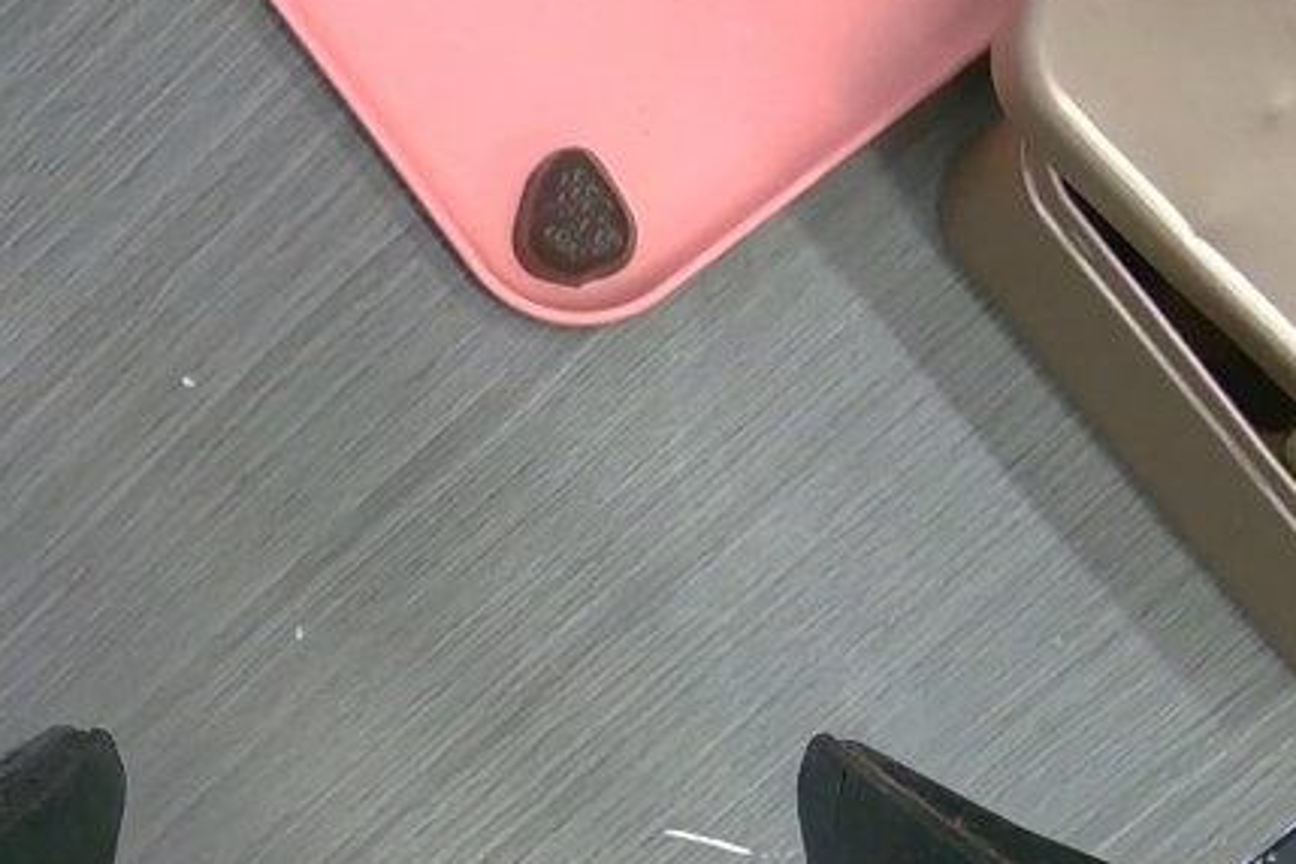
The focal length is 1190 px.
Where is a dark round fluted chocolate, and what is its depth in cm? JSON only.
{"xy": [572, 228], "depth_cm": 28.7}
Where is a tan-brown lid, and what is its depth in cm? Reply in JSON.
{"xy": [1228, 61], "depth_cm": 23.1}
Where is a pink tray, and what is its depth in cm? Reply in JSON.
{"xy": [717, 34], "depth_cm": 29.7}
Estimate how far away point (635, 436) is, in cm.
31.2
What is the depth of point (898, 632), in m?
0.32
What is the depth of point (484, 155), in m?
0.30
